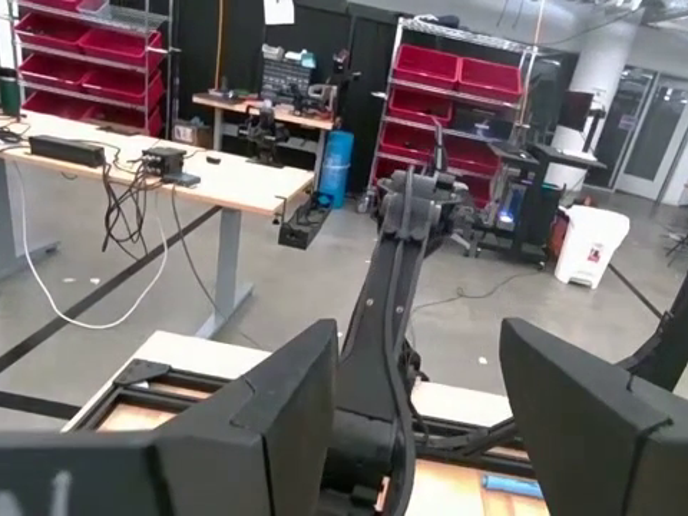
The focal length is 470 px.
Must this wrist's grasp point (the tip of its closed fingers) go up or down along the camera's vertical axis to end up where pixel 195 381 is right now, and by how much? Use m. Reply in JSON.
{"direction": "down", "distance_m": 0.173}

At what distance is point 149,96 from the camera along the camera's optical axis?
4.80 meters

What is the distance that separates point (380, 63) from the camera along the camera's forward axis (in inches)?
184.48

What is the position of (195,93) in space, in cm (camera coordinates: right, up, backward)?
(-144.8, 161.5, -469.4)

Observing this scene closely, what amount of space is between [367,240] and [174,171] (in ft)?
7.41

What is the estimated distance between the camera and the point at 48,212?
3425mm

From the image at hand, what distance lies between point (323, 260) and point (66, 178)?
232.1cm

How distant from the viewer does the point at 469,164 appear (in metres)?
4.44

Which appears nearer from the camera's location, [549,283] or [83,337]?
[83,337]

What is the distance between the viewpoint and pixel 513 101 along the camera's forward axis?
434.8cm

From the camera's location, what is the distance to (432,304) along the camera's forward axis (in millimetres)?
3089

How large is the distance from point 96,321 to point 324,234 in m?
1.99

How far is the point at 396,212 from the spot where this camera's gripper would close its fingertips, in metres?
0.30

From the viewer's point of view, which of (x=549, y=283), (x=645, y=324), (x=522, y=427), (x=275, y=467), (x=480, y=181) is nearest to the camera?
(x=275, y=467)

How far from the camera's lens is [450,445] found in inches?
26.28

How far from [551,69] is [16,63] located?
5.28 m

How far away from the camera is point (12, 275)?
2629mm

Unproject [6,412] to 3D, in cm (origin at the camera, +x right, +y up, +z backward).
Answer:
(-123.4, -56.7, -178.5)

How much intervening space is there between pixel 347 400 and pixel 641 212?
580.1cm

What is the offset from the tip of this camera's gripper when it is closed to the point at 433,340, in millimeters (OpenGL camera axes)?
(512, -465, -2586)

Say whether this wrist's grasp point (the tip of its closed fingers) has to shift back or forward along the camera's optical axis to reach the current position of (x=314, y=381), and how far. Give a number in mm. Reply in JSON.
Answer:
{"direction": "back", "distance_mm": 26}

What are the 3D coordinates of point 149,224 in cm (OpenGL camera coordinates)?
(-140.3, 24.4, -349.0)

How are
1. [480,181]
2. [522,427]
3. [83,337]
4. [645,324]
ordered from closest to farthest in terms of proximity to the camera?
1. [522,427]
2. [83,337]
3. [645,324]
4. [480,181]

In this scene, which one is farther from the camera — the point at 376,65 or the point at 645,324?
the point at 376,65

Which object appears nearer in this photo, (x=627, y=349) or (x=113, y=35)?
(x=627, y=349)

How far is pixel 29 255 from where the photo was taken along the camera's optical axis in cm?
275.2

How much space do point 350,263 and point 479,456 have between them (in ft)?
9.49
